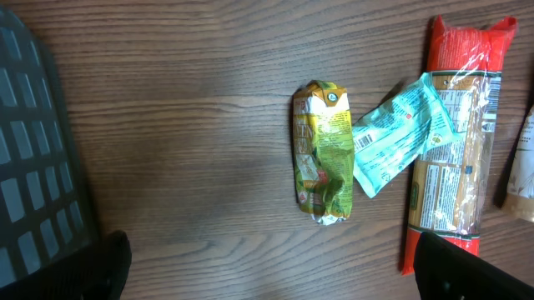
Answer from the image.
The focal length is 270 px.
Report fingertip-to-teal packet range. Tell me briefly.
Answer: 10.0 inches from the fingertips.
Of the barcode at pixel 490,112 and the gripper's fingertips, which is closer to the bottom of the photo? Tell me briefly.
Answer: The gripper's fingertips are closer to the bottom edge than the barcode at pixel 490,112.
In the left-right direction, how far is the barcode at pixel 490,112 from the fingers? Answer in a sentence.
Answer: I'd say 9.5 inches right.
